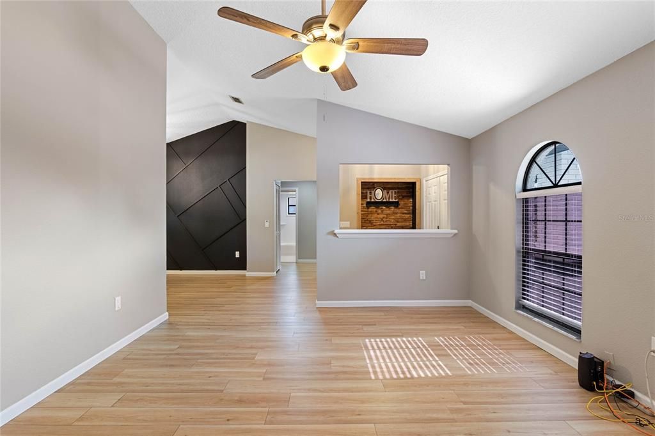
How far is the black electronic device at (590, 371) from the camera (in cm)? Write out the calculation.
Opposite edges: (590, 353), (590, 391)
Physical span ≈ 25.6 cm
Span in the image = 391 - 353 = 38 px
Focal length ≈ 320 px
Depth = focal length × physical span / span in the image = 320 × 25.6 / 38 = 215.6 cm
